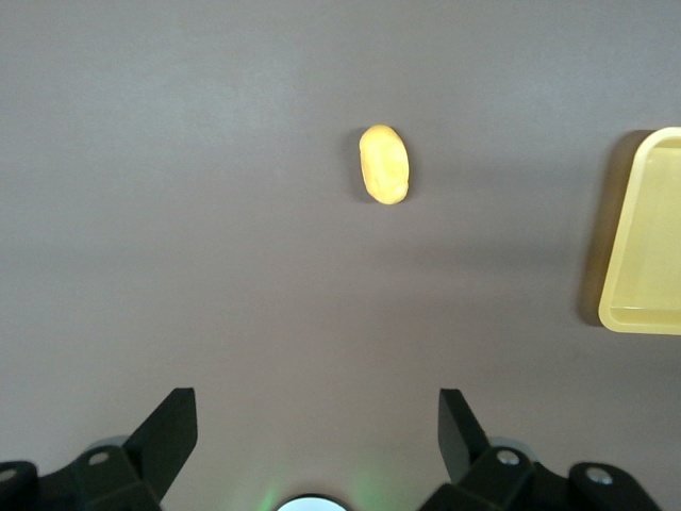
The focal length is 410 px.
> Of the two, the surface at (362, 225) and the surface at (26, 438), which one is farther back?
the surface at (26, 438)
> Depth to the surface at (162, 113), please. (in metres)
about 0.508 metres
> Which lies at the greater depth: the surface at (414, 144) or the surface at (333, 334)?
the surface at (333, 334)
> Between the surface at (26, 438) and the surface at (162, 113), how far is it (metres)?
about 0.576 metres
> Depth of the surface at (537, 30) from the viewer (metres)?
about 0.463 metres
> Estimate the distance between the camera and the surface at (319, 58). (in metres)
about 0.482 metres
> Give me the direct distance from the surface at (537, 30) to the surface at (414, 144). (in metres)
about 0.183 metres
